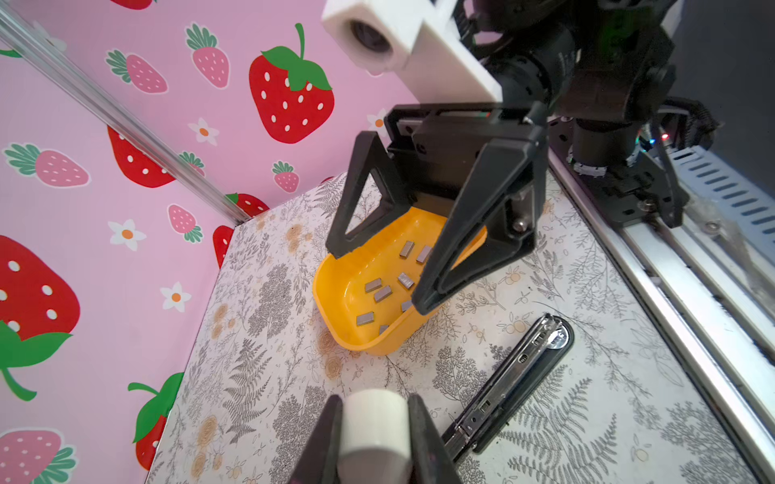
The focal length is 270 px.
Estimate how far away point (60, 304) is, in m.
0.434
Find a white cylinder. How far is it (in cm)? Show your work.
Position in the image: (375, 442)
Opposite edges: (340, 436), (409, 436)
Size in pixels = 409 - 340 = 69 px
Physical size: about 1.9 cm
Depth = focal length * physical size / size in pixels = 270 * 1.9 / 69 = 7.4 cm
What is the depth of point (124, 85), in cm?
54.6
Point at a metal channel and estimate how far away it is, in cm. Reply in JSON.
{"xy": [692, 350], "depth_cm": 22.9}
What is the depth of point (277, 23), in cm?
48.2
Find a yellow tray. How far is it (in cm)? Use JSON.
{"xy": [343, 299], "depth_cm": 42.5}
